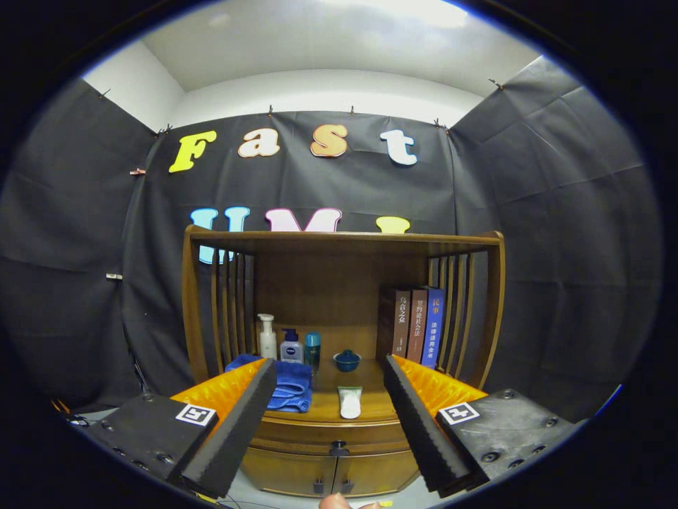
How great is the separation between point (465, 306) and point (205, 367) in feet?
1.774

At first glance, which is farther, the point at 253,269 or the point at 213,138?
the point at 213,138

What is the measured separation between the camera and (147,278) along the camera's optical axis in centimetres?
87.0

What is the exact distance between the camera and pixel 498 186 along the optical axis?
87.5cm

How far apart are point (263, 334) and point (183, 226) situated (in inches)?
32.09

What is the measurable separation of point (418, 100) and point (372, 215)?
1214 mm

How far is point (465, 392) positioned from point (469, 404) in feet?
0.069

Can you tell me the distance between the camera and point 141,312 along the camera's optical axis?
2.756 ft

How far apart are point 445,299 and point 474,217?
74.1 cm

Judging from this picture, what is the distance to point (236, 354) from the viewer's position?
48.0 centimetres

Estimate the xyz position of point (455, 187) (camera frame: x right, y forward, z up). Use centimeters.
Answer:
(63.5, 110.5, 42.3)

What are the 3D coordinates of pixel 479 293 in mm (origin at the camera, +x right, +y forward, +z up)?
(628, 885, -189)

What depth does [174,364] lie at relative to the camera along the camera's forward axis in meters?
0.856

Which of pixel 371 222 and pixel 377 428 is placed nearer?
pixel 377 428

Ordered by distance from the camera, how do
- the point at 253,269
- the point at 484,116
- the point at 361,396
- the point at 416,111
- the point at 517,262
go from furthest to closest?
the point at 416,111 > the point at 484,116 > the point at 517,262 > the point at 253,269 > the point at 361,396

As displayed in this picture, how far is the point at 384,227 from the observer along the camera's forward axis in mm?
1050

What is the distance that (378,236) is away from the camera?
33.9 cm

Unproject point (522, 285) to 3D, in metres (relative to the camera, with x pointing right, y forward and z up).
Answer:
(0.747, 0.708, -0.131)

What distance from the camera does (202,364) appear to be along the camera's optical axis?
12.51 inches

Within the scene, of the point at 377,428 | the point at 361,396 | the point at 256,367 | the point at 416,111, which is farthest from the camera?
the point at 416,111

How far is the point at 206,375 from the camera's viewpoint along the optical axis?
0.321 m

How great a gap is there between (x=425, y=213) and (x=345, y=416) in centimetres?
103.9

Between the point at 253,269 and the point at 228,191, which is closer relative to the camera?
the point at 253,269
